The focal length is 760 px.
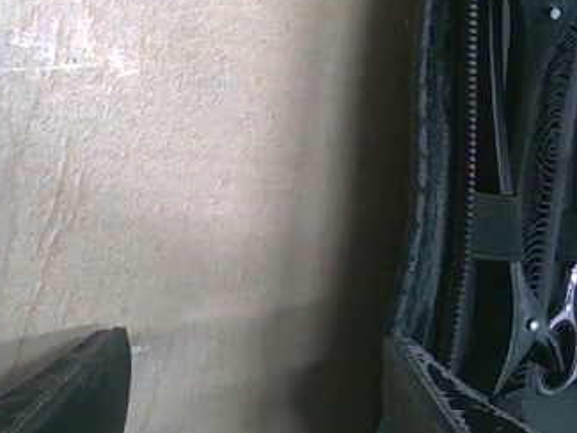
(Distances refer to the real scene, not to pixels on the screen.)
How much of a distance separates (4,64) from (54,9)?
1.4cm

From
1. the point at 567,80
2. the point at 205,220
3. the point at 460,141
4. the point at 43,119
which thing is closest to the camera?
the point at 43,119

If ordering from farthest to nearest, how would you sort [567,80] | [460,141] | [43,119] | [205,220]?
[567,80] → [460,141] → [205,220] → [43,119]

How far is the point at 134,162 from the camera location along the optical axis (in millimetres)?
150

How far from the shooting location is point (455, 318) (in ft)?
0.661

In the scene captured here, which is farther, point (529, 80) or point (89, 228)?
point (529, 80)

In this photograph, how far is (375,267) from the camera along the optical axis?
7.84 inches

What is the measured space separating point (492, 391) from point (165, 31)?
13.9 centimetres

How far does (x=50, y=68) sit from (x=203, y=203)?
0.042 metres

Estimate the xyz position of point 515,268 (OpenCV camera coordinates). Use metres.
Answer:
(0.065, 0.015, 0.216)

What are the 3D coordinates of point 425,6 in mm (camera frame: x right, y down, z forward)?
(33, -50, 183)

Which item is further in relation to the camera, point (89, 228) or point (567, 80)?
point (567, 80)

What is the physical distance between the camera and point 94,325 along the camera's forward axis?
0.148 meters

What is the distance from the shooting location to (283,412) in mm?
184

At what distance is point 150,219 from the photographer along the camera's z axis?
0.504 ft

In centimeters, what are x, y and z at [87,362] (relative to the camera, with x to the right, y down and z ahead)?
(-3.1, 2.3, 11.9)

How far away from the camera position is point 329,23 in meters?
0.179

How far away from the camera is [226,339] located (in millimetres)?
170

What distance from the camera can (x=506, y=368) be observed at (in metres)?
0.221

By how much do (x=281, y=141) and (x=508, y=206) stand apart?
0.073 metres

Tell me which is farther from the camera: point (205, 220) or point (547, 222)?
point (547, 222)

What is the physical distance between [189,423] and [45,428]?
0.250ft
